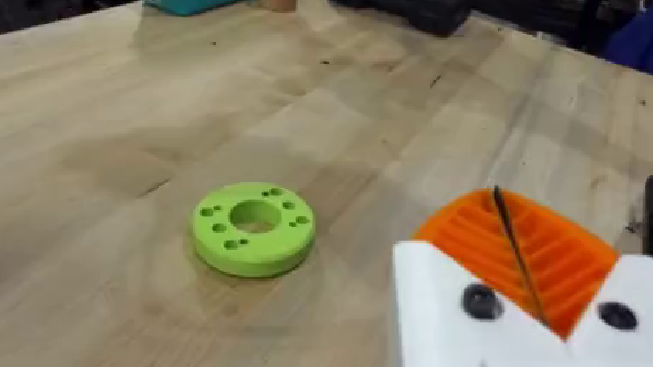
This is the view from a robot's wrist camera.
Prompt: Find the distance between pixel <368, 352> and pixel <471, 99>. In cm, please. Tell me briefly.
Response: ~42.3cm

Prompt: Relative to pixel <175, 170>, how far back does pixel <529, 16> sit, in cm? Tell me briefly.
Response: Approximately 102.5cm.

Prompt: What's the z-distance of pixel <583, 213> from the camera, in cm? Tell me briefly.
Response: Estimated at 47.4cm.

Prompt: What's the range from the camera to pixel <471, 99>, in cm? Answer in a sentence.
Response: I'd estimate 64.7cm.

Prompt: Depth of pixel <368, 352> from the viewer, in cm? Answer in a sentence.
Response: Its depth is about 32.0cm.

